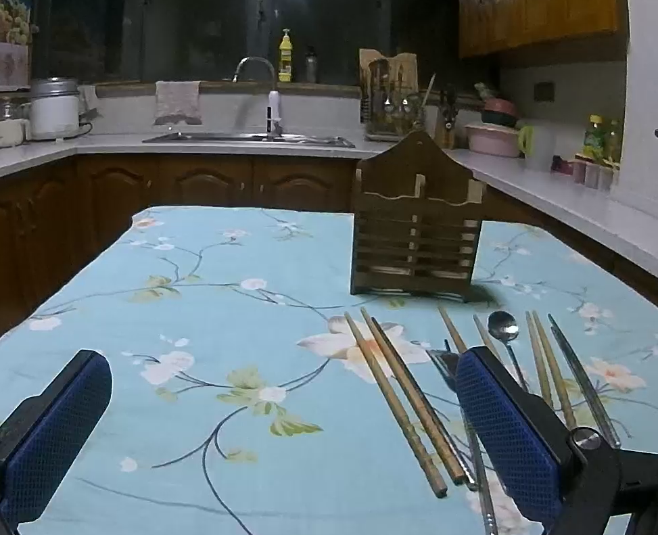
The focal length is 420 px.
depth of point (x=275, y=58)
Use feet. 6.2
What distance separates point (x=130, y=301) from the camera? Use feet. 1.3
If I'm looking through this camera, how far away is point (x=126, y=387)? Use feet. 0.9
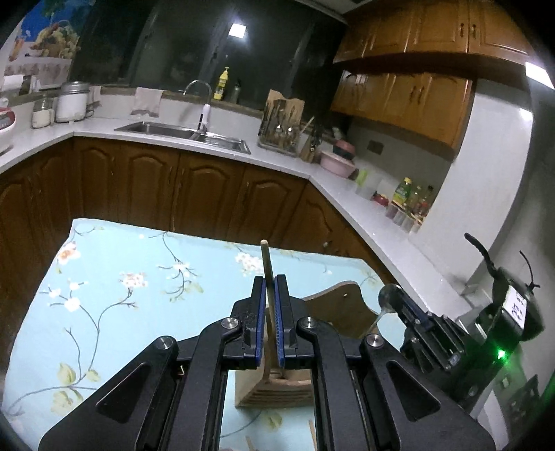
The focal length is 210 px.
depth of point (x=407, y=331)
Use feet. 0.5
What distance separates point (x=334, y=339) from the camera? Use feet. 0.2
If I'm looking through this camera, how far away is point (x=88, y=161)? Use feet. 2.8
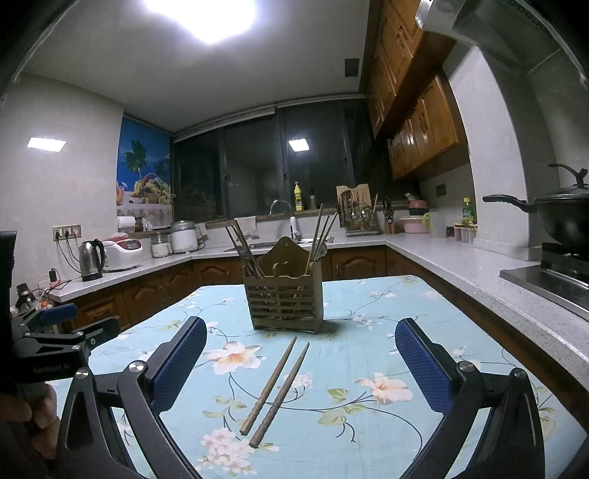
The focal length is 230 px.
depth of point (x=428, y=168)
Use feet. 4.3
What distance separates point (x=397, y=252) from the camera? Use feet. 3.6
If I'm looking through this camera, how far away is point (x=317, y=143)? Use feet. 6.8
